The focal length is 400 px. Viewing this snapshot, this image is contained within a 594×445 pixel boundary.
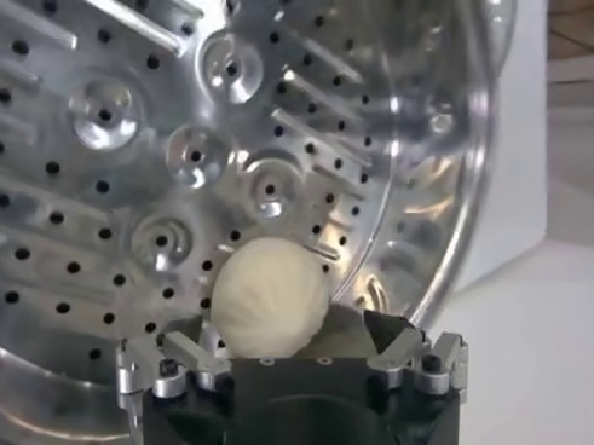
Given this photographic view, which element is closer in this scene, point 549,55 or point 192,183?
point 192,183

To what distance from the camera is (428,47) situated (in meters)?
0.237

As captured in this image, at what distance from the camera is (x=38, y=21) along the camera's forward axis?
17.1cm

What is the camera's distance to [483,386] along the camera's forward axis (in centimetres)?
46.2

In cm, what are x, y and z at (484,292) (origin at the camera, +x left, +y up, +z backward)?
(-27.4, -10.2, -60.2)

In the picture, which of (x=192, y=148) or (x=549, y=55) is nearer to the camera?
(x=192, y=148)

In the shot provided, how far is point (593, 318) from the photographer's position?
51.8 centimetres

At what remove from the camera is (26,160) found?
17.9 centimetres

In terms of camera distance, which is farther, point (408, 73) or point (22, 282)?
point (408, 73)

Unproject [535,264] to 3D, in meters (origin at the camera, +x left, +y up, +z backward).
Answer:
(-0.365, -0.064, -0.636)

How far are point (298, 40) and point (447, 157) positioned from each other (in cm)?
11.4

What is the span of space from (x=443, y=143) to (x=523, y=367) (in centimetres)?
35.4

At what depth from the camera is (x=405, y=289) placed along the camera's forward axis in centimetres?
27.1

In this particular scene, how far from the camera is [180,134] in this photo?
214 mm

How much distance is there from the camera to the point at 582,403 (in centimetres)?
42.3

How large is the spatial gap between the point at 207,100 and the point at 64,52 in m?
0.072

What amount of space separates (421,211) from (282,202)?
0.304 feet
